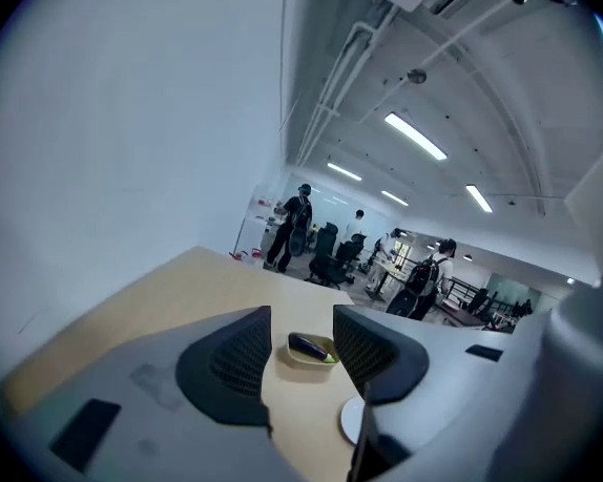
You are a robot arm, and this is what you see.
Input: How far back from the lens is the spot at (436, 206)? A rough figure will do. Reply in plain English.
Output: I'd estimate 394 cm.
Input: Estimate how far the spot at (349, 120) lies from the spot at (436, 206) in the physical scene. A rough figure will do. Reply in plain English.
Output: About 365 cm apart.
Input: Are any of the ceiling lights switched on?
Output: Yes, several of the ceiling lights are on.
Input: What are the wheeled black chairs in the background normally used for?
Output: Sitting at a desk
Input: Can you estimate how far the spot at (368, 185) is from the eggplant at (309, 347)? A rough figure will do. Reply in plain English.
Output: It comes to 477 cm.
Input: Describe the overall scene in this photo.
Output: A two-fingered gripper reaches over a light wood-coloured table holding a small container with a dark object in it and a white round item. Behind the table is a large room with white walls, exposed ceiling pipes and long lights. Several people are standing around among chairs and desks.
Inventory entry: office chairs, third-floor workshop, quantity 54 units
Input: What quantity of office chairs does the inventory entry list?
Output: 54 units
